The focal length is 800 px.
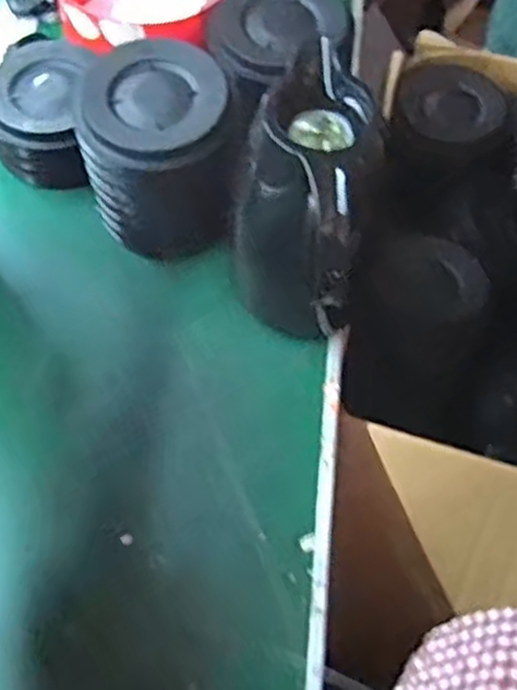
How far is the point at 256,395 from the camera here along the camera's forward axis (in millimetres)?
612

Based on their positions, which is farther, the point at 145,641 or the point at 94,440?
the point at 94,440

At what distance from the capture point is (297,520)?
58.4cm

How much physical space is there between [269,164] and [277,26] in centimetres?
16.6

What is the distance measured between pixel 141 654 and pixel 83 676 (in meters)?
0.039

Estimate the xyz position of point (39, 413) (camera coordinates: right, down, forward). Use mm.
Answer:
(-169, 53, 616)

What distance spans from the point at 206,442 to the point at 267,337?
0.310 feet

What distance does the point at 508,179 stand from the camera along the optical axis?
782mm

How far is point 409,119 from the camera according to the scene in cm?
81.8

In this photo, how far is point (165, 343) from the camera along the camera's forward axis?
25.21 inches

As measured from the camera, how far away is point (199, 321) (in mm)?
643

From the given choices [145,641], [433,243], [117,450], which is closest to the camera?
[145,641]

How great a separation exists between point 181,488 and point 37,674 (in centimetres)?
15.4

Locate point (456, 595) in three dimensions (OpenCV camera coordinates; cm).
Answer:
(16.2, 20.5, 66.2)

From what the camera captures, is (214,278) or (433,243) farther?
(433,243)

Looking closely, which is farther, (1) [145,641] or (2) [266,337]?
(2) [266,337]

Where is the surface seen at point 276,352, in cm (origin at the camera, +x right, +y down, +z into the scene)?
(1.4, 0.6, 62.2)

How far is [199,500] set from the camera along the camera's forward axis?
58.9 cm

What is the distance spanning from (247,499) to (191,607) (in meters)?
0.084

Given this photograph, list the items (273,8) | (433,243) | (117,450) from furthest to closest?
(433,243)
(273,8)
(117,450)

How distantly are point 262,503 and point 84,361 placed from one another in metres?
0.182

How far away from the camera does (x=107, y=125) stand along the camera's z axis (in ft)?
1.891

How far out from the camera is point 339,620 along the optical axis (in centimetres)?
71.1
